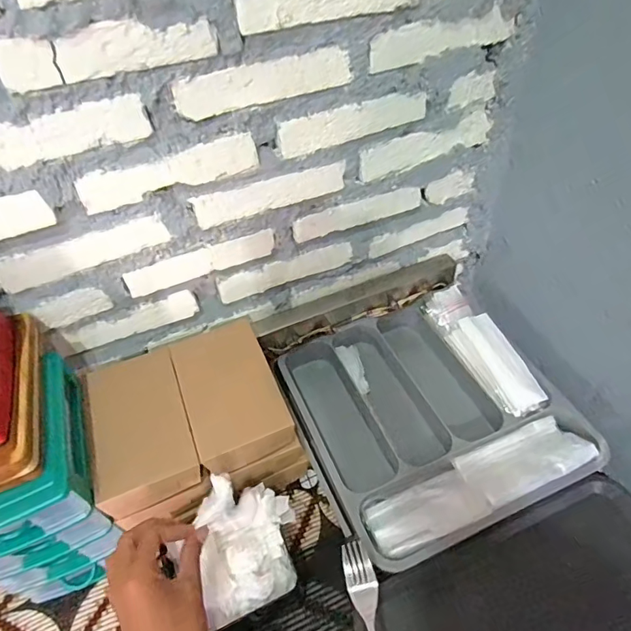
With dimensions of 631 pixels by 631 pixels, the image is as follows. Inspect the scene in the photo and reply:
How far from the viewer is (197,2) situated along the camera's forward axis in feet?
1.36

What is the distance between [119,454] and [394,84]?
20.58 inches

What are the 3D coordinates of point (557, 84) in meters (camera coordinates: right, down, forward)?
(0.286, -0.273, 0.555)

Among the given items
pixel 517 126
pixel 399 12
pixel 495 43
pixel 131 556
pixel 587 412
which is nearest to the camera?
pixel 131 556

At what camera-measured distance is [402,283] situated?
2.503 feet

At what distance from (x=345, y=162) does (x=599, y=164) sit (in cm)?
30.0

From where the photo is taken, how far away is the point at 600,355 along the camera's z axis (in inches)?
25.33

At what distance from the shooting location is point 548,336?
2.352ft

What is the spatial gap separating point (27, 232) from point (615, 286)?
0.69m

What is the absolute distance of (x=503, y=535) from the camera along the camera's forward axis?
1.807 ft

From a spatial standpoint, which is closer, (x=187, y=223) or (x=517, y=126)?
(x=187, y=223)

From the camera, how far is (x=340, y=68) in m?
0.51

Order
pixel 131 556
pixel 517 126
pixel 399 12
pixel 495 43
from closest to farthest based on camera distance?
1. pixel 131 556
2. pixel 399 12
3. pixel 495 43
4. pixel 517 126

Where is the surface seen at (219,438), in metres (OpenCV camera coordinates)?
(-0.108, 0.138, 0.527)

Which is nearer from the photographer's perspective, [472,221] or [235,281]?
[235,281]

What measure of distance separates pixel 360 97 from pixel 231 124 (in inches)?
5.97

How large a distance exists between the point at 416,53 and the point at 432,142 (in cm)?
11.4

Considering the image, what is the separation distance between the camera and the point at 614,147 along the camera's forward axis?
0.53 meters

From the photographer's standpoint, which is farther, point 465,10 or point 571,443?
point 571,443

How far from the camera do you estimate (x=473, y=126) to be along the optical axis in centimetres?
62.7

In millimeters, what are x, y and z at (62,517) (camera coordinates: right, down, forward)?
(-250, 199, 463)

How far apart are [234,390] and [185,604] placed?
232 mm

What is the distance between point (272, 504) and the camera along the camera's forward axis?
0.52m
